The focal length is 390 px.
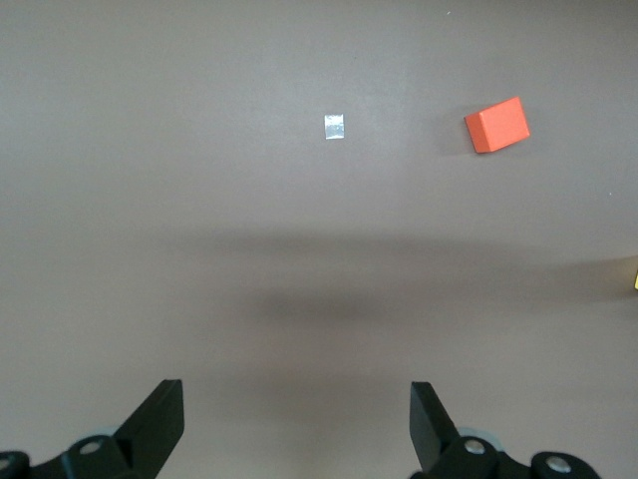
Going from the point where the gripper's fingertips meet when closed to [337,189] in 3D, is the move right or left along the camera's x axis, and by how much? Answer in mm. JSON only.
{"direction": "right", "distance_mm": 31}

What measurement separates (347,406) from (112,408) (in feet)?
1.177

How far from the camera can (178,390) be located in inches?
5.91

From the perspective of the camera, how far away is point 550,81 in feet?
1.600

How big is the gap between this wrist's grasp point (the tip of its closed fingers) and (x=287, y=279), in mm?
380

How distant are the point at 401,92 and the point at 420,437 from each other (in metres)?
0.448

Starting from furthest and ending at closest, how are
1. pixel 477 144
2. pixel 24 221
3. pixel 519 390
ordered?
pixel 519 390, pixel 24 221, pixel 477 144

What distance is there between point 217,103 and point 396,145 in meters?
0.238

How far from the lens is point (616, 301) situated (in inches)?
21.42

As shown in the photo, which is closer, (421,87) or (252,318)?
(421,87)

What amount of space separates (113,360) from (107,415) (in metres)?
0.094

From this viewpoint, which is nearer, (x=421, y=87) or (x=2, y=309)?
(x=421, y=87)

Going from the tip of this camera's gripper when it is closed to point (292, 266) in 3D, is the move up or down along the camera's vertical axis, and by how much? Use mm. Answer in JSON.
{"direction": "up", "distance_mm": 30}

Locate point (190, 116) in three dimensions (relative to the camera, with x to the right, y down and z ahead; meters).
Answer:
(-0.171, -0.166, 0.500)

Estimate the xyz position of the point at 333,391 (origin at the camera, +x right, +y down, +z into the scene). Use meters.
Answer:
(0.017, 0.220, 0.575)

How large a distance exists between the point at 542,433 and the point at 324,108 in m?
0.580

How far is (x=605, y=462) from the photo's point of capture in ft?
1.949

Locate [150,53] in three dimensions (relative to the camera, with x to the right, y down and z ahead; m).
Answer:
(-0.218, -0.241, 0.486)

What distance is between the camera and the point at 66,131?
1.657 feet

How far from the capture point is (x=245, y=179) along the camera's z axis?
51.6 centimetres

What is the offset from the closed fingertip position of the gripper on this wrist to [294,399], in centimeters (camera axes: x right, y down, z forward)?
(-3.1, 17.2, 41.4)

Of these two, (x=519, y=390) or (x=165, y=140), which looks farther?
(x=519, y=390)

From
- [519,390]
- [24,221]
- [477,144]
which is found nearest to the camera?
[477,144]

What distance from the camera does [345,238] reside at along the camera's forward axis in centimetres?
53.0

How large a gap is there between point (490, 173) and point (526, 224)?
87 millimetres

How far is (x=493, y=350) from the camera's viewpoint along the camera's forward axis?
1.839ft

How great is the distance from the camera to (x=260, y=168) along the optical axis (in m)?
0.512
